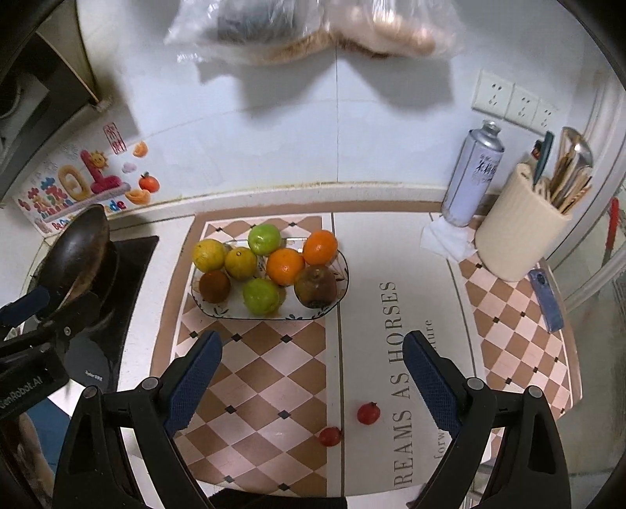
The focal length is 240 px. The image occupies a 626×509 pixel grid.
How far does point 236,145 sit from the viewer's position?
415mm

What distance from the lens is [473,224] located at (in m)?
0.479

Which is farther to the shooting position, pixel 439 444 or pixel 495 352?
pixel 495 352

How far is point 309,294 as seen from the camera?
0.351 meters

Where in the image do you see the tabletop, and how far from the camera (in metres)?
(411, 250), 0.449 metres

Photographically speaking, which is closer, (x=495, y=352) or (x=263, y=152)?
(x=495, y=352)

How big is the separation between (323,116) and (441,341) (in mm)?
437

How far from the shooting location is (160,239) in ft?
1.683

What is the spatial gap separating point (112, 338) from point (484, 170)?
32.28 inches

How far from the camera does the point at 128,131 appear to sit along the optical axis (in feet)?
1.109

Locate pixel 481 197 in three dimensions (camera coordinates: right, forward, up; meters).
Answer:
(0.353, 0.400, 0.143)

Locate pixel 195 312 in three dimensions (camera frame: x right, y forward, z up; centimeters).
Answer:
(-21.3, 40.3, -8.6)

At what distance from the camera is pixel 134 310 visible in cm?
40.9

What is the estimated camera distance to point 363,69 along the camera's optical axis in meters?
0.292

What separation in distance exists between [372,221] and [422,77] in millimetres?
316

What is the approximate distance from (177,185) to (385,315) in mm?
527

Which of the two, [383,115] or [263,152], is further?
[263,152]

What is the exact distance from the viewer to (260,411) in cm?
30.7
